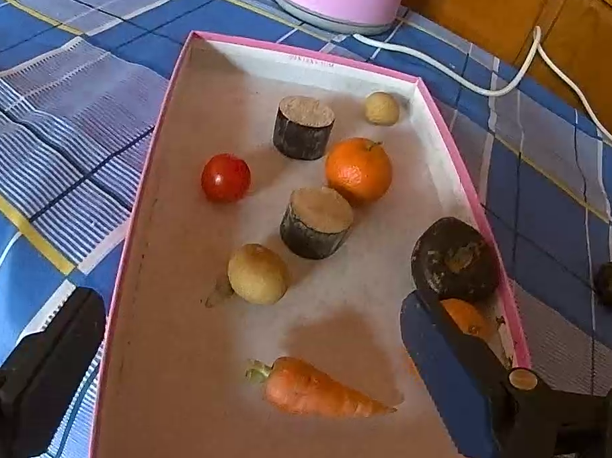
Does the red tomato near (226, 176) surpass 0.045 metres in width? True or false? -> False
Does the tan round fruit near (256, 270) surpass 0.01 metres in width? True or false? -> True
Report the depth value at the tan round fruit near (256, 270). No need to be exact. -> About 0.17 metres from the camera.
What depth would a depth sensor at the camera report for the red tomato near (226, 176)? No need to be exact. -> Around 0.21 metres.
